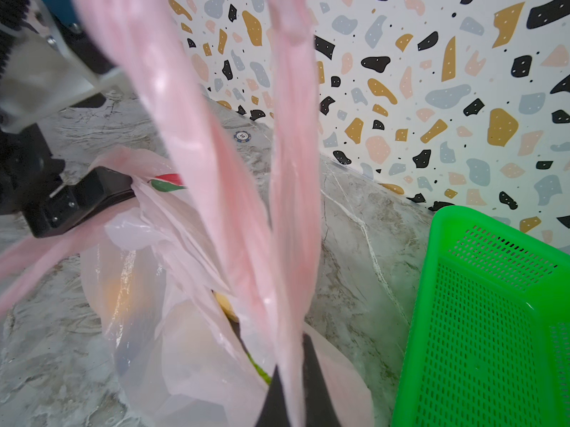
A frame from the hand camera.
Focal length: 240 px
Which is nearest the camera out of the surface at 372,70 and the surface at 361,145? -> The closer one is the surface at 372,70.
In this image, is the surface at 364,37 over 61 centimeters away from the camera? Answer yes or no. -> No
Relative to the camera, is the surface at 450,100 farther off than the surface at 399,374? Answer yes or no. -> Yes
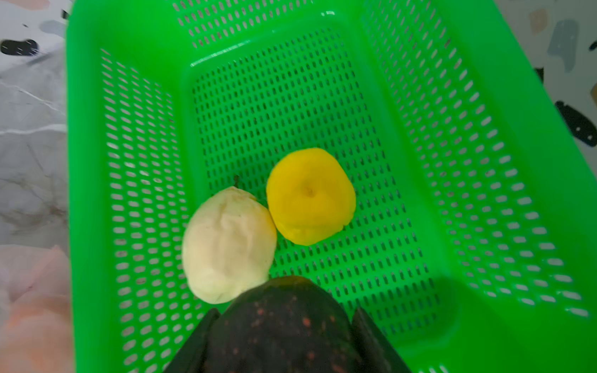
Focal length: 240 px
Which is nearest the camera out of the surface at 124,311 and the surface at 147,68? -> The closer one is the surface at 124,311.
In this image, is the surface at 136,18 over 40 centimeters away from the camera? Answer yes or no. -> No
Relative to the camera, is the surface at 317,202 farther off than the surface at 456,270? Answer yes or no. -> No
